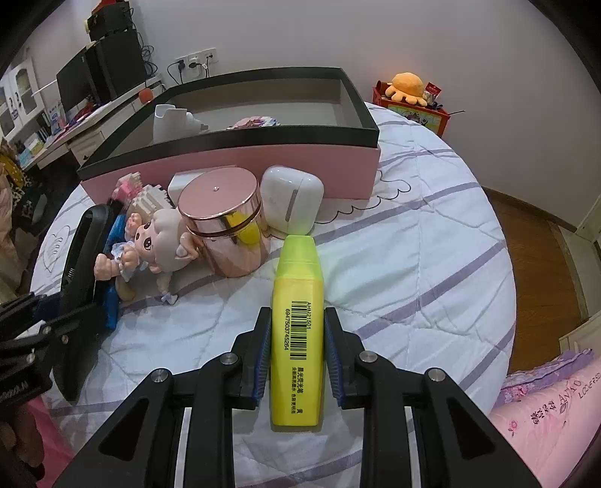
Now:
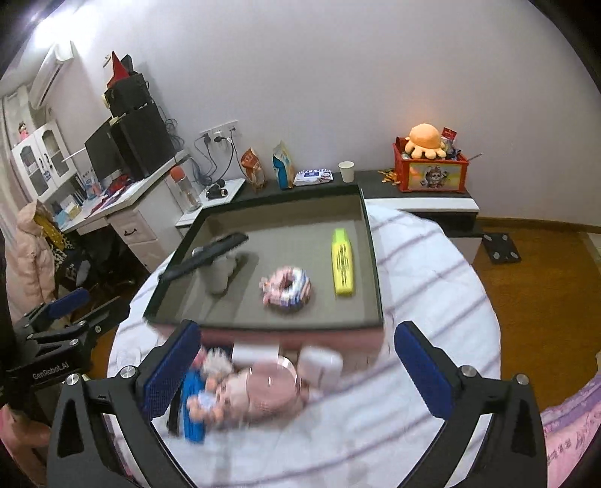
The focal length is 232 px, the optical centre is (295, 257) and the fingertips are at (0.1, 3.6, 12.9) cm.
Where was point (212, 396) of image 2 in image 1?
[129, 241]
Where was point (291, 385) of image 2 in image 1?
[248, 192]
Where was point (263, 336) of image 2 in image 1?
[215, 158]
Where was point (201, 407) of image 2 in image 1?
[111, 259]
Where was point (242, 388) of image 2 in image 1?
[172, 219]
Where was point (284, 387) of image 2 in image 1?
[237, 194]
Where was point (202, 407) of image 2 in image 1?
[112, 258]
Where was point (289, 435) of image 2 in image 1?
[237, 302]
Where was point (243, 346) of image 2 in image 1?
[187, 173]
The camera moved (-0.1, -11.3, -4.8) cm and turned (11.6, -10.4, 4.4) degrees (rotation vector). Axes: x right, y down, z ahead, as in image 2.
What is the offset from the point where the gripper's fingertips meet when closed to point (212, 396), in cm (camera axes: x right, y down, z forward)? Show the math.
In image 1: (129, 241)
Lens distortion: too large to triangulate
Estimated depth ≈ 18.7 cm
Right of the camera ≈ -8.2 cm
Down from the camera ≈ 13.7 cm
Offset = (right, down, depth) − fingertips = (-8.2, 13.7, 18.7) − (0.1, 3.6, 12.9) = (-8.3, 10.1, 5.8) cm
If I closed now, would that point be between the fingertips? no
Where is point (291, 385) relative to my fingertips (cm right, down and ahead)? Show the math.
In image 1: (248, 192)
Lens distortion: too large to triangulate
Estimated depth ≈ 16.7 cm
Right of the camera ≈ -0.3 cm
Down from the camera ≈ 10.4 cm
Offset = (right, down, depth) − fingertips = (-0.3, 10.4, 16.7) − (0.1, 3.6, 12.9) = (-0.4, 6.8, 3.8) cm
If I closed now, would that point be between the fingertips? no
